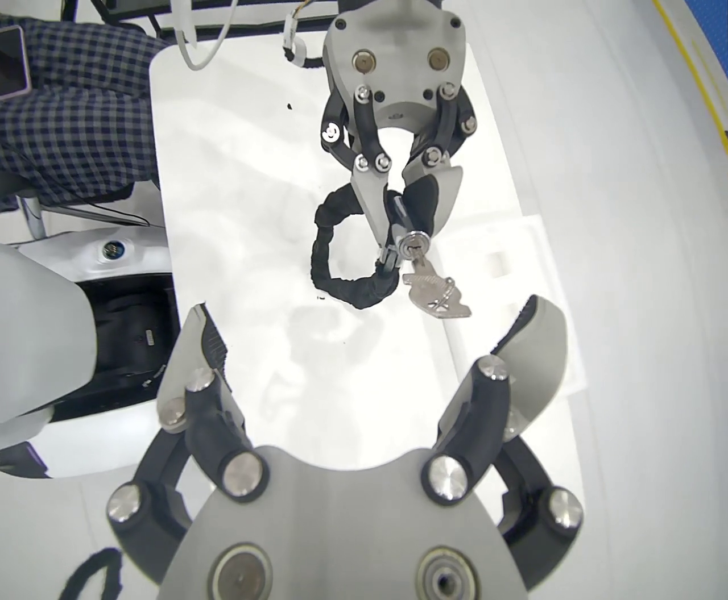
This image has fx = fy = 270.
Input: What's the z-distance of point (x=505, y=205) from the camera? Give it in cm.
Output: 48.7
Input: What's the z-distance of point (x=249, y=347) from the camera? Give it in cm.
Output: 40.7
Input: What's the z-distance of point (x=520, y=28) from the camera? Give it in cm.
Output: 128.5
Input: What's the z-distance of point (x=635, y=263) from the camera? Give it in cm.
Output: 125.0
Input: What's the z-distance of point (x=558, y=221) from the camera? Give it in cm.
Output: 121.0
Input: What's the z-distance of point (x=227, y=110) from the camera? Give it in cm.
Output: 43.9
